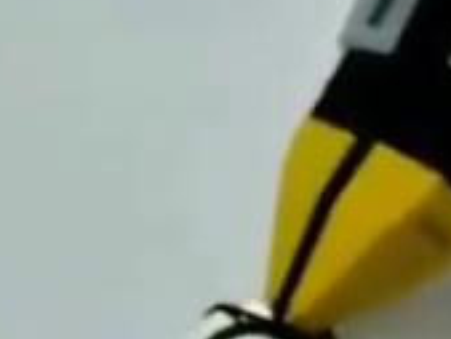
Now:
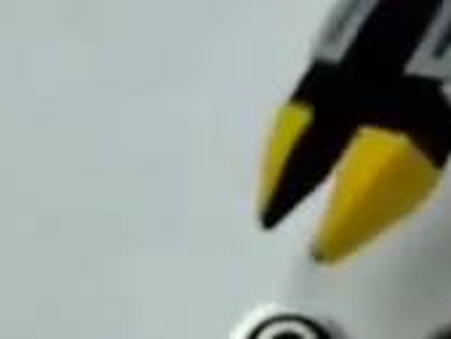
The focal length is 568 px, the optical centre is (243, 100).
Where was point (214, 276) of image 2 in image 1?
[183, 259]
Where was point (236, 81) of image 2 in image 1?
[246, 12]
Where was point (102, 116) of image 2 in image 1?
[82, 45]
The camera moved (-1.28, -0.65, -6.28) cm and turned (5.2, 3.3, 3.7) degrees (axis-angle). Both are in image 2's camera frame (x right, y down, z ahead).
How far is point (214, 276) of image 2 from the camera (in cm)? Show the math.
Same point in image 1: (183, 259)
Lens distortion: too large to triangulate
Depth ≈ 22.9 cm
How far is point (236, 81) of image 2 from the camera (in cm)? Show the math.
Same point in image 1: (246, 12)
Lens distortion: small
With the camera's turn undone = (246, 12) rotated by (-5.2, -3.3, -3.7) degrees = (209, 65)
Disparity in x = 209 - 236 = -27 px
Pixels from centre = 209 - 243 = -34 px
Depth = (focal length * move right - pixels from centre * move ahead) / disparity = (568 * (-1.28) - (-34) * (-6.28)) / (-27) = (-727.04 - 213.52) / (-27) = -940.56 / (-27) = 34.8 cm
